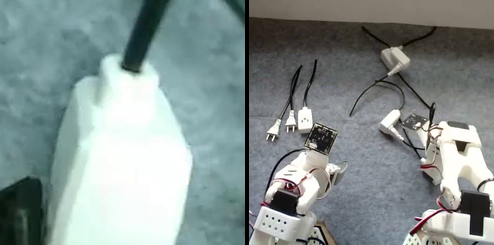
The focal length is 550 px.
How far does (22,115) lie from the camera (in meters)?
0.114

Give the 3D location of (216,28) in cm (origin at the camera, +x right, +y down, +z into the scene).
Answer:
(1.7, -1.7, 9.9)

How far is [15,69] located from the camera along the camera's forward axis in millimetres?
108

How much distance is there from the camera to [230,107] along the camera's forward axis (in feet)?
0.353

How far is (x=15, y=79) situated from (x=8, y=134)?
1.4 cm

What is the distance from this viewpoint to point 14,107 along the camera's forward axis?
0.372 feet

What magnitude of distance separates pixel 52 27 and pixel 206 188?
4.7 cm

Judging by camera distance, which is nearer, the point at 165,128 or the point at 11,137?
the point at 165,128

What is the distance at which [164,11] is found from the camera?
9.6 centimetres

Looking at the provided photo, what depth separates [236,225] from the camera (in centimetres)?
12.4

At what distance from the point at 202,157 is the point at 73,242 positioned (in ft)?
0.108

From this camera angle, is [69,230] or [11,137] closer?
[69,230]

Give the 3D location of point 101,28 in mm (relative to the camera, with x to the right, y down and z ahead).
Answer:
(-4, -17, 101)

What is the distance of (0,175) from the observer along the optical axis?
124 millimetres

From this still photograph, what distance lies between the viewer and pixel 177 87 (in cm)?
10.6

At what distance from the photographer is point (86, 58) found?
10.5 cm

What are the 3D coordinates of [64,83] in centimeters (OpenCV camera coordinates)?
(-1.1, -0.8, 10.9)

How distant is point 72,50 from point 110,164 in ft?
0.083

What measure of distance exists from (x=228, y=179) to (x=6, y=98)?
0.049 m
